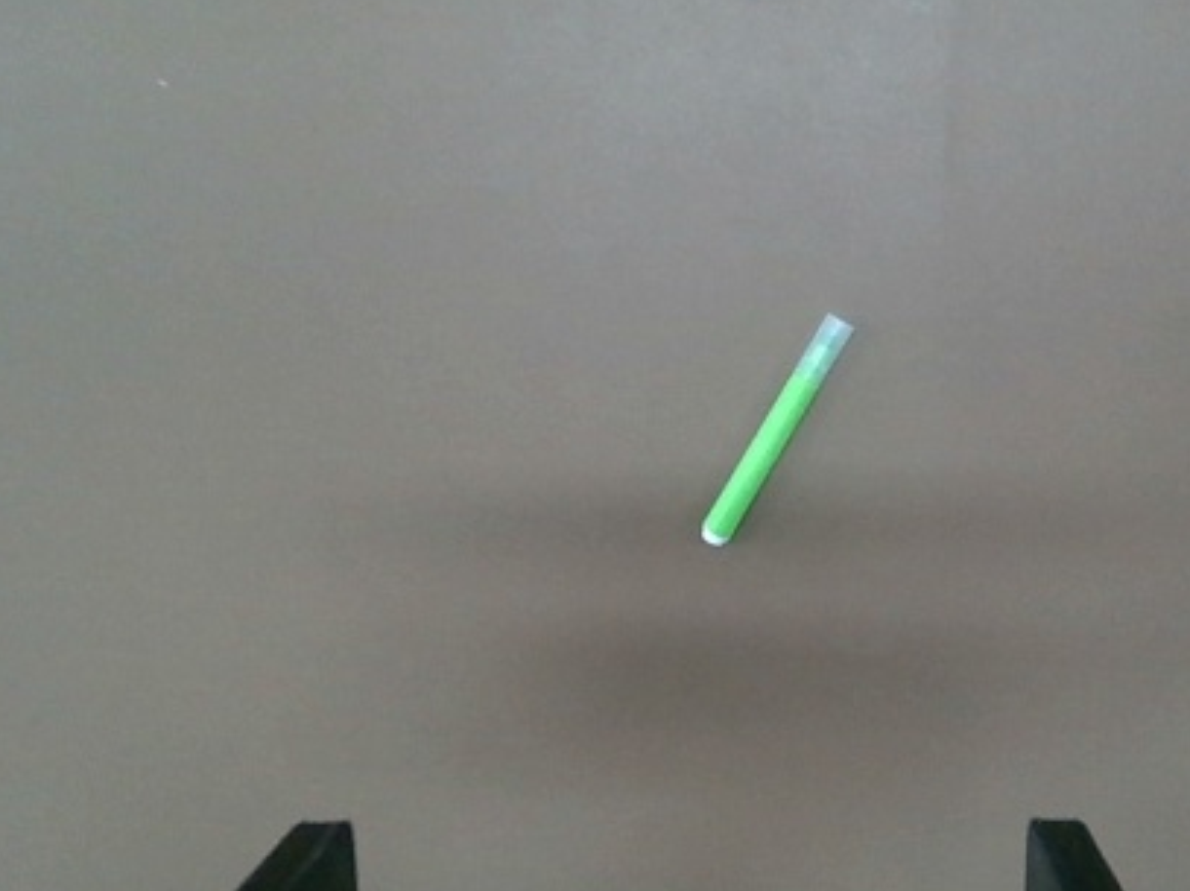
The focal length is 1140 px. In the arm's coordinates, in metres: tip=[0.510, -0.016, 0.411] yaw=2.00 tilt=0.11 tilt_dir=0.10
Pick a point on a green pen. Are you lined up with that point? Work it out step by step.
Green pen: at (805, 381)
Where the gripper would land: (774, 381)
Gap right in the picture ~ 0.016 m
Gap up in the picture ~ 0.001 m
Picture right, in the arm's axes = (cos(yaw), sin(yaw)) = (cos(2.00), sin(2.00)) = (-0.416, 0.909)
Picture up, in the arm's axes = (-sin(yaw), cos(yaw)) = (-0.909, -0.416)
Move = gap right * picture right + gap up * picture up = 0.016 * (-0.416, 0.909) + 0.001 * (-0.909, -0.416) = (-0.008, 0.014) m
Target = tip + move = (0.510, -0.016) + (-0.008, 0.014) = (0.502, -0.002) m
Distance to move = sqrt((-0.008)**2 + 0.014**2) = 0.016 m
Lined up (within 0.02 m)? 0.016 < 0.02, so yes
